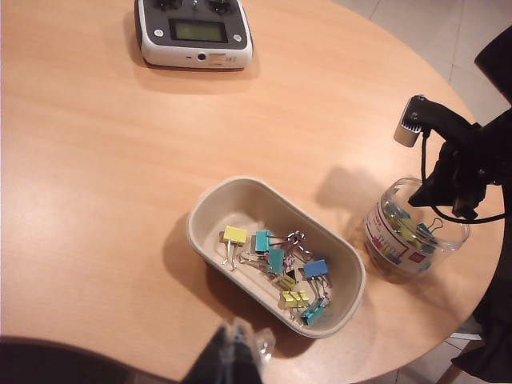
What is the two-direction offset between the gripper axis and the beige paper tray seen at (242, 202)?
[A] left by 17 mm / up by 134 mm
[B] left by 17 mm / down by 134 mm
B
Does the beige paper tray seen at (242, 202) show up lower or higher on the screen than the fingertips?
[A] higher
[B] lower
A
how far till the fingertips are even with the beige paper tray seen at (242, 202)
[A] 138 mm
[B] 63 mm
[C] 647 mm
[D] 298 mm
D
